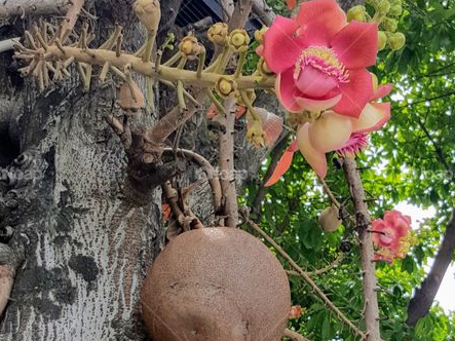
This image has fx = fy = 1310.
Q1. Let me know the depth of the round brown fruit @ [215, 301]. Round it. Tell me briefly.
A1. 1.5 m, roughly.

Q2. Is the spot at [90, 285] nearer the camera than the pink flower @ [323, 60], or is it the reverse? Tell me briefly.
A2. The pink flower @ [323, 60], I think.

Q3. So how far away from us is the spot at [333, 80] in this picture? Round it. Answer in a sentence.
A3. It's roughly 1.3 m from the lens.

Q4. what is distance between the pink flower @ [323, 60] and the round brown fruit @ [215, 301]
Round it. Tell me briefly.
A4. Best guess: 0.3 m.

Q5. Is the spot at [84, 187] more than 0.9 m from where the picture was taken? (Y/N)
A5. Y

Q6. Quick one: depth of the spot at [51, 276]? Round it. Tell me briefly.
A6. About 1.5 m from the camera.

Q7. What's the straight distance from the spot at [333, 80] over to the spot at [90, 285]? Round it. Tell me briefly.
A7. Looks like 0.4 m.

